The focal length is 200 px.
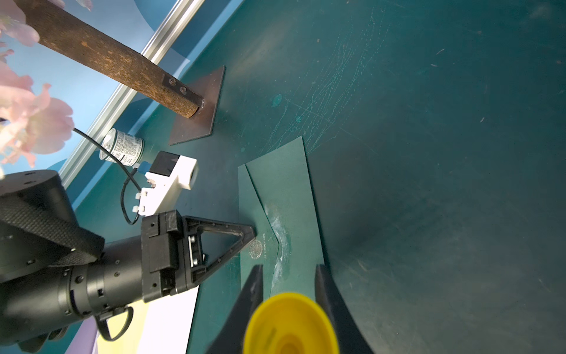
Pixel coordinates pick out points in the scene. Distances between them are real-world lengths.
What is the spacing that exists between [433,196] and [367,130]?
84 mm

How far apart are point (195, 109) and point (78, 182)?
0.545 meters

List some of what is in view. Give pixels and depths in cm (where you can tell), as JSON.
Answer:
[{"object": "metal base plate", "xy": [201, 112], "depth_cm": 40.0}, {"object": "yellow glue stick", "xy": [291, 324]}]

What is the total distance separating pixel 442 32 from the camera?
0.666 ft

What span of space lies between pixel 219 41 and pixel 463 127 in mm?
475

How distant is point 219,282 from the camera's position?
0.255 metres

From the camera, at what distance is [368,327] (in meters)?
0.164

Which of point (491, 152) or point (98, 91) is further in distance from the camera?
point (98, 91)

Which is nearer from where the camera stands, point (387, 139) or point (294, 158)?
point (387, 139)

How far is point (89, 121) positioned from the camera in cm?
57.7

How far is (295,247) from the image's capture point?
21.7 centimetres

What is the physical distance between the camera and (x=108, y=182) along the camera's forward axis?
56.9 centimetres

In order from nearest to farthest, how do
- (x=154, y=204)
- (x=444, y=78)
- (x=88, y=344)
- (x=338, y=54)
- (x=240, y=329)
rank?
(x=240, y=329) < (x=444, y=78) < (x=154, y=204) < (x=338, y=54) < (x=88, y=344)

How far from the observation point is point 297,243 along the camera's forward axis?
0.217 metres

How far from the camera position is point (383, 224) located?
181mm

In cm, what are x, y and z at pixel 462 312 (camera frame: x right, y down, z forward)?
(12.6, 9.7, 14.0)

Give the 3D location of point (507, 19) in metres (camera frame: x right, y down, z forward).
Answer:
(0.202, -0.122, 0.177)

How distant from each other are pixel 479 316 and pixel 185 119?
0.492 m
